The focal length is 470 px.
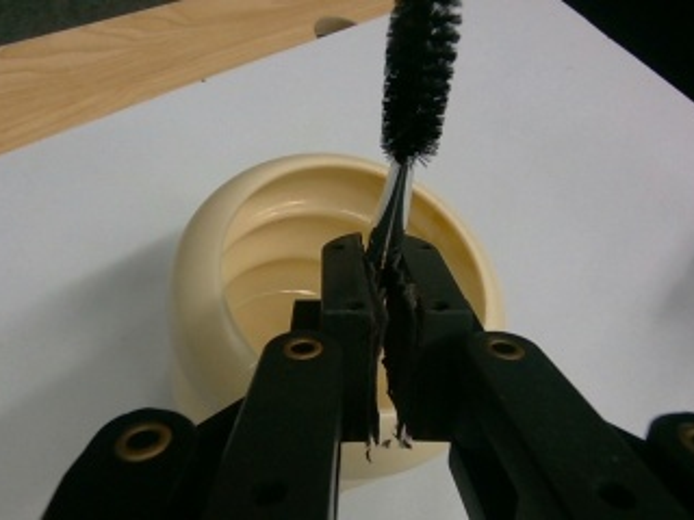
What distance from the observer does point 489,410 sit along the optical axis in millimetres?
66

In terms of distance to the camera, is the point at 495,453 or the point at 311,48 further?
the point at 311,48

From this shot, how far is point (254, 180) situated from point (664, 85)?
0.487 meters

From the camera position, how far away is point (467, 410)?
77 millimetres

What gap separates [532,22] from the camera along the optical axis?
450mm

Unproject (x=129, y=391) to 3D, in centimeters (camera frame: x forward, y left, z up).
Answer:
(19.0, 9.0, -5.4)

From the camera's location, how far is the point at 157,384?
195 millimetres

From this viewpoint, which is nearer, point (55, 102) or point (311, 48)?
point (55, 102)

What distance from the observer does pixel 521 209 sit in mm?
315

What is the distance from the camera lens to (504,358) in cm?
7.2

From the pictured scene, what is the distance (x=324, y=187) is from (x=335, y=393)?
0.107m

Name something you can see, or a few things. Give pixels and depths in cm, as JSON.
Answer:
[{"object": "black bottle brush", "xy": [421, 74], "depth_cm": 8.2}]

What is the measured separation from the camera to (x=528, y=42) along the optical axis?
428 mm

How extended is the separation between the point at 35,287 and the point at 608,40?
1.758 ft

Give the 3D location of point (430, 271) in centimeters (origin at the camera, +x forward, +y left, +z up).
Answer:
(9.4, -1.6, -0.2)

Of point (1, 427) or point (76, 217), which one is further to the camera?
point (76, 217)

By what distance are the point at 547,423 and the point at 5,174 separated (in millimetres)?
257

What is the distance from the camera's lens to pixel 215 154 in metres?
0.264
